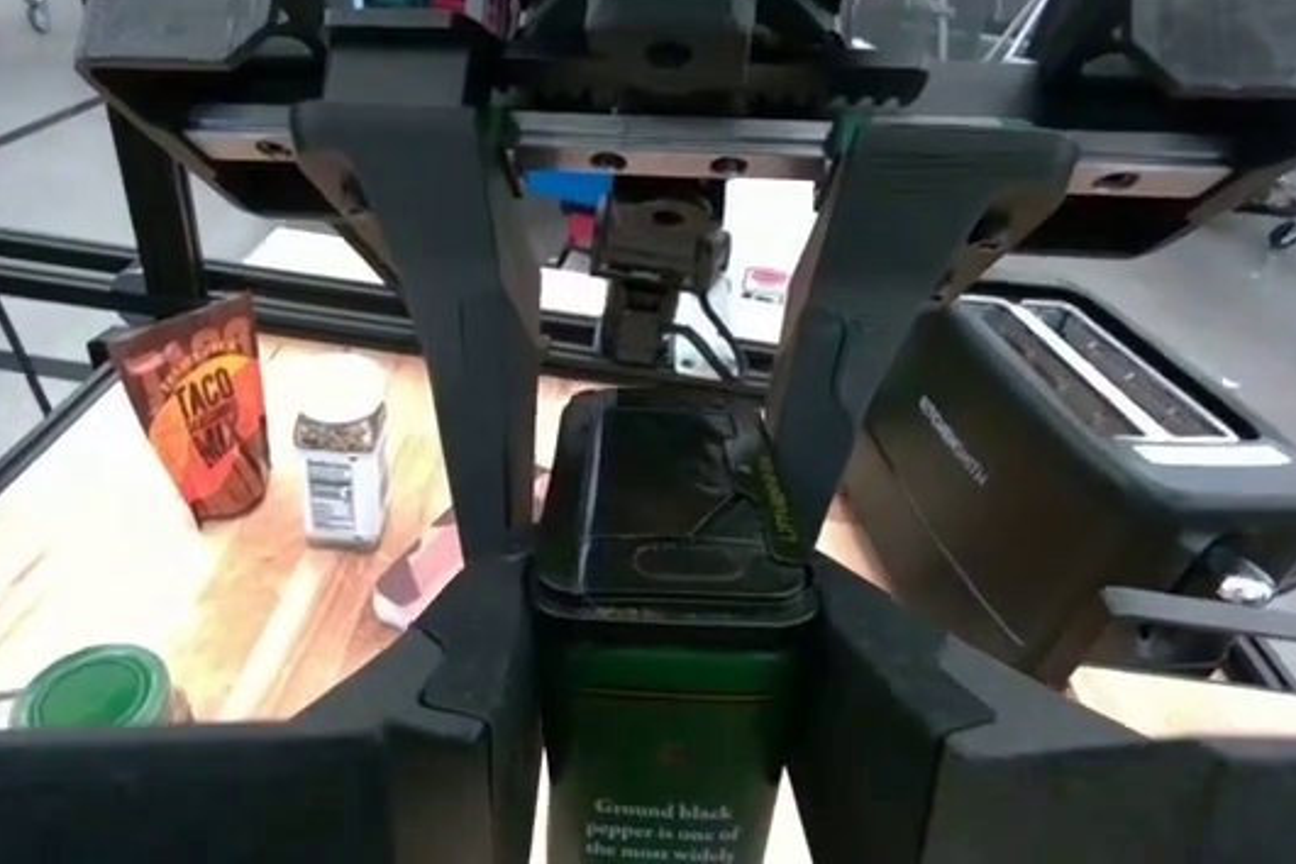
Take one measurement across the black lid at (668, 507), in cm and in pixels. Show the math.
Physical span ≈ 2.8 cm
Opposite edges: (547, 502), (785, 513)
Span in the image = √((785 - 547)² + (513 - 502)²) = 238 px
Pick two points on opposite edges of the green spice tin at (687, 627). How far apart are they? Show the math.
Physical span ≈ 2.6 cm
Opposite edges: (540, 627), (804, 627)
Span in the image = 804 - 540 = 264 px
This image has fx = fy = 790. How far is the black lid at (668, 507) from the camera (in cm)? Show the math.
Distance from the camera = focal length × physical span / span in the image = 790 × 2.8 / 238 = 9.3 cm
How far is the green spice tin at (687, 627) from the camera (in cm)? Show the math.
Distance from the camera = focal length × physical span / span in the image = 790 × 2.6 / 264 = 7.8 cm
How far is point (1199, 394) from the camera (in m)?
0.400
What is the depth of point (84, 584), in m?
0.412
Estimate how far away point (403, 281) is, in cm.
11.8
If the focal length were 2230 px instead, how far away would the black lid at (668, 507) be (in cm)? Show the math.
Distance from the camera = focal length × physical span / span in the image = 2230 × 2.8 / 238 = 26.2 cm
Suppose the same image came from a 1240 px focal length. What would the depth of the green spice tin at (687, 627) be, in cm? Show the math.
Distance from the camera = focal length × physical span / span in the image = 1240 × 2.6 / 264 = 12.2 cm
